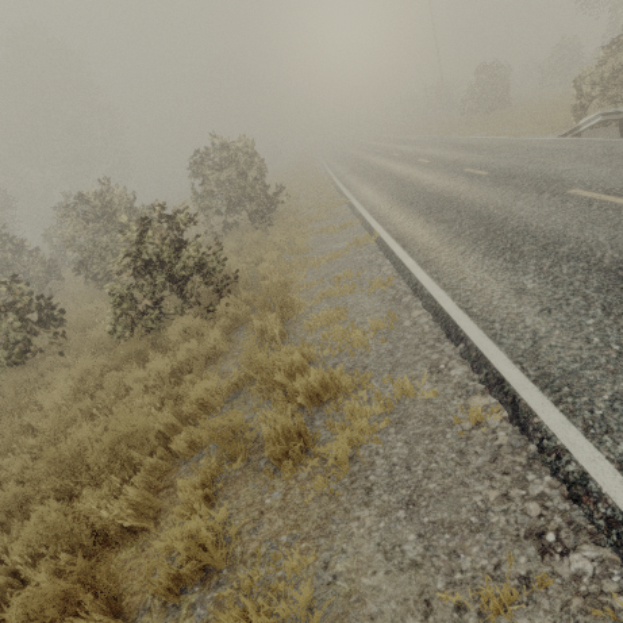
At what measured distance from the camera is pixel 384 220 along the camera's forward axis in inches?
448

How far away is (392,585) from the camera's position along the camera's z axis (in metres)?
2.90

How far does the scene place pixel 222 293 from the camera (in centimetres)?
904

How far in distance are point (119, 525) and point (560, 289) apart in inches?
218

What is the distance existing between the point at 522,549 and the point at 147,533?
3500 mm

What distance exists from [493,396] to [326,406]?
74.8 inches

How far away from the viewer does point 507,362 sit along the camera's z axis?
14.1ft

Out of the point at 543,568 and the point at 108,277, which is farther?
the point at 108,277

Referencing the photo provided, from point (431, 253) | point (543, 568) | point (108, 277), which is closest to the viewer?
point (543, 568)

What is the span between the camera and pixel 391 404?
4.55 metres

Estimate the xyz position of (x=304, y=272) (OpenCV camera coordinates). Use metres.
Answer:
(-0.10, -0.91, 10.03)

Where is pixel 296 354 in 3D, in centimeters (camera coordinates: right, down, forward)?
(-16, 55, 559)

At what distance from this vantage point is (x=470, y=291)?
6.00 m

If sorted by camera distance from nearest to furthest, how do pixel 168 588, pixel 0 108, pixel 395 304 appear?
pixel 168 588 < pixel 395 304 < pixel 0 108

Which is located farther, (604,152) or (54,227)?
(54,227)

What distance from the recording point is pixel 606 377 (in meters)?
3.57

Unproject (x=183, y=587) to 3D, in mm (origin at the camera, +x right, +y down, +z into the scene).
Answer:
(-1003, 2202, 3585)

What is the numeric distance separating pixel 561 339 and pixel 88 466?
18.7 ft

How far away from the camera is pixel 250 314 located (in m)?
8.61

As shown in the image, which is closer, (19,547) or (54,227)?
(19,547)

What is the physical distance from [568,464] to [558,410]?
556mm
